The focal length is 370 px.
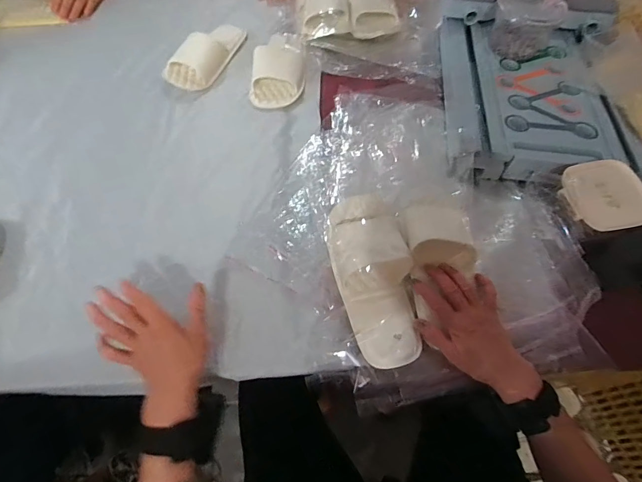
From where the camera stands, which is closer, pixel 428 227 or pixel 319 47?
pixel 428 227

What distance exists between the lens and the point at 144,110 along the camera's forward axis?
733 mm

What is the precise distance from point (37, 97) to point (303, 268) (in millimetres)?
657

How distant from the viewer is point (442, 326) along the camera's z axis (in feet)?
1.539

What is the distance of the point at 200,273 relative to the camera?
0.532 meters

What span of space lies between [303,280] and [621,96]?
65.5 cm

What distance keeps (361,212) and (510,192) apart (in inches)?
10.14

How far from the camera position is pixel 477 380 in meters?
0.445

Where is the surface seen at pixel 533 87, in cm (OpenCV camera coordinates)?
(41.9, -30.3, 72.3)

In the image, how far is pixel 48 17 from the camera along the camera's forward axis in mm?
883

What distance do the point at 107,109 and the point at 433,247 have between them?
675 millimetres

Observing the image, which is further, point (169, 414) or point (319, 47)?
point (319, 47)

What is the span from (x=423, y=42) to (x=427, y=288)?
2.199 ft

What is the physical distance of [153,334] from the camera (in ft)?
1.360

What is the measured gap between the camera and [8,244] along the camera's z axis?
1.797 feet

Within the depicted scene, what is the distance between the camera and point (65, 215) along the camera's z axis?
584 mm

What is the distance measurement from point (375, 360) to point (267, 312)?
0.158m

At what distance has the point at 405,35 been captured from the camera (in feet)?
2.801

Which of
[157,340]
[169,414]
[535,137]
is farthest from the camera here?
[535,137]

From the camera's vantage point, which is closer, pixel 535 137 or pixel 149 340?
pixel 149 340

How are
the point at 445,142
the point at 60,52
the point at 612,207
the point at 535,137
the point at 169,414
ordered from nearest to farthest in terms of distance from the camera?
1. the point at 169,414
2. the point at 612,207
3. the point at 535,137
4. the point at 445,142
5. the point at 60,52

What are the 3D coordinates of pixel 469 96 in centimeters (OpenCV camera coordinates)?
(27.0, -26.1, 66.4)

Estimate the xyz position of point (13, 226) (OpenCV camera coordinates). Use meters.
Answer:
(-0.469, -0.021, 0.564)
